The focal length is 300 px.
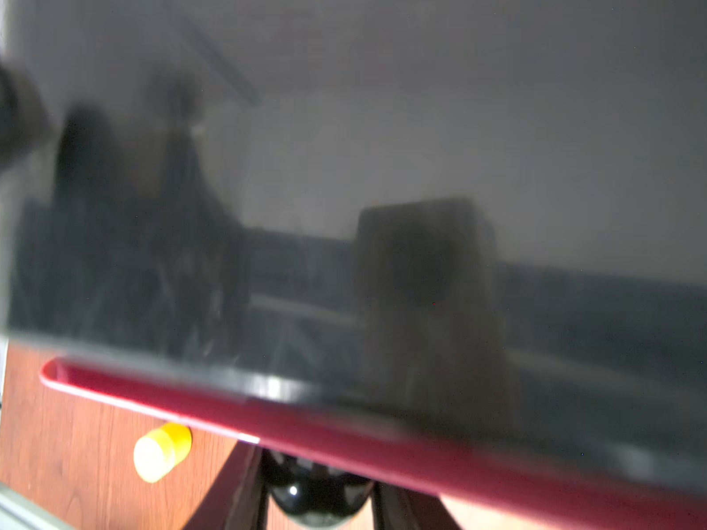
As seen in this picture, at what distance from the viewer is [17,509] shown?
0.304 m

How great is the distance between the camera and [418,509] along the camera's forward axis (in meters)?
0.063

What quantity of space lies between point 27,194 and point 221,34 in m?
0.056

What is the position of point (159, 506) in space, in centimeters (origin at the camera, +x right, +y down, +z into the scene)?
(-18.3, 21.2, 26.5)

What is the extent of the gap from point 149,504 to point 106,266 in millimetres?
333

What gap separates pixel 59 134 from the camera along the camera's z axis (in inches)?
2.46

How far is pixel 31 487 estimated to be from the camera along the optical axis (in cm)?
29.8

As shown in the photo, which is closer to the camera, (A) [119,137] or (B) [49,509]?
(A) [119,137]

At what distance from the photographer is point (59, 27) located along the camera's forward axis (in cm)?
6.1

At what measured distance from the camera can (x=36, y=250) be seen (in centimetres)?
5.9

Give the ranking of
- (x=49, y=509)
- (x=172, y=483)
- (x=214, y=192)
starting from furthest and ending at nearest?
(x=49, y=509), (x=172, y=483), (x=214, y=192)

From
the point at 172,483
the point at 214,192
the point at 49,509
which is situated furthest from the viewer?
the point at 49,509

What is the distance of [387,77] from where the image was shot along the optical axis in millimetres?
50

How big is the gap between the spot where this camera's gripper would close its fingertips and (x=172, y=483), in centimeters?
27.0

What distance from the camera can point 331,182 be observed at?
52mm

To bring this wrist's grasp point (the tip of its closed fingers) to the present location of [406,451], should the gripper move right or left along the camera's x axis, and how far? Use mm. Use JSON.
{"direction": "right", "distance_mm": 17}

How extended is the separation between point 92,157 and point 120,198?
0.042ft

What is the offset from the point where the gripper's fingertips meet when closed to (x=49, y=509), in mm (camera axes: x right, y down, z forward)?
(-321, 197, 198)

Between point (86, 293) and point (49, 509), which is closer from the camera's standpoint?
point (86, 293)

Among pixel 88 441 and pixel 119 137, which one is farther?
pixel 88 441

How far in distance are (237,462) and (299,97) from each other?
7.2 cm

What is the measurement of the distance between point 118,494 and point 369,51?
0.408 meters

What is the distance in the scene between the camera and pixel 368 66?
0.051 metres

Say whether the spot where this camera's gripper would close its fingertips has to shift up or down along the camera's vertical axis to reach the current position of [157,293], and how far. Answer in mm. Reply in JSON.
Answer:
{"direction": "up", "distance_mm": 44}

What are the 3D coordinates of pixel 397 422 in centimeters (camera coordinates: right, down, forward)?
(0.7, 2.4, 5.0)

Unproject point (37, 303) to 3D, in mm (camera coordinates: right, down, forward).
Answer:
(-70, 8, 59)

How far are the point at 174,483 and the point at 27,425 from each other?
0.205 meters
